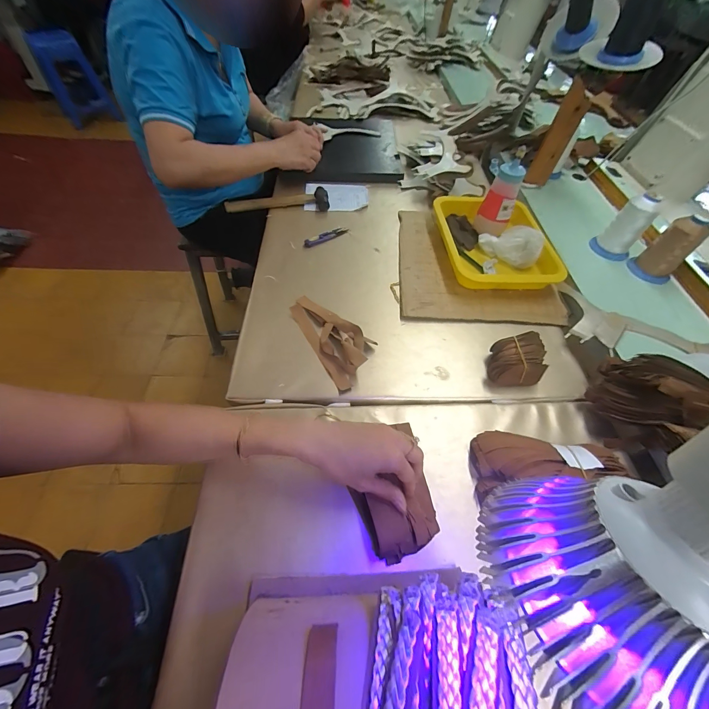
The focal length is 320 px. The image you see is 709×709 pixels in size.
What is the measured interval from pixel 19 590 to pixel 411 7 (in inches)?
84.92

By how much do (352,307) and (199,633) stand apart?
1.409 ft

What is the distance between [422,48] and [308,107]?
22.25 inches

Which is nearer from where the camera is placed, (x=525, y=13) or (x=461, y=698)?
(x=461, y=698)

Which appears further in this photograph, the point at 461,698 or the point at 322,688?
the point at 322,688

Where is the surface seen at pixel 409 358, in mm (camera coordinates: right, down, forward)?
(84, 6, 486)

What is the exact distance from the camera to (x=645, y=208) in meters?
0.52

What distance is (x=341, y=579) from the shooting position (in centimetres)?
32.0

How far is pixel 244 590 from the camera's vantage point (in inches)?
12.58

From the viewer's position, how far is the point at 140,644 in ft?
1.05

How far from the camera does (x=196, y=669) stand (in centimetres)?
29.3

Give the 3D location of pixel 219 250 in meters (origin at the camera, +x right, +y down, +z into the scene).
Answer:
(-0.386, -0.298, 0.906)

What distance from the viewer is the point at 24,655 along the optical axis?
0.19 meters

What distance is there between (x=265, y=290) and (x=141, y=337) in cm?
105.7

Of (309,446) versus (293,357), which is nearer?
(309,446)

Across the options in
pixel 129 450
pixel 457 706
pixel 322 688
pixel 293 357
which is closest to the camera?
pixel 457 706

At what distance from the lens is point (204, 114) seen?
0.63 m

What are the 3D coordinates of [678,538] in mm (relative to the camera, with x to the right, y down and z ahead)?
(91, 51, 91)

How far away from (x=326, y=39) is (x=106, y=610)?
1.80 meters

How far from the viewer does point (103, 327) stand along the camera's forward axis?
4.438ft

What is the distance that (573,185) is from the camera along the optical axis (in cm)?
73.7

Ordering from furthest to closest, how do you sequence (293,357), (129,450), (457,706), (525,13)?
(525,13) > (293,357) > (129,450) > (457,706)

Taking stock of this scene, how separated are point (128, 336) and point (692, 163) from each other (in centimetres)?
177.9
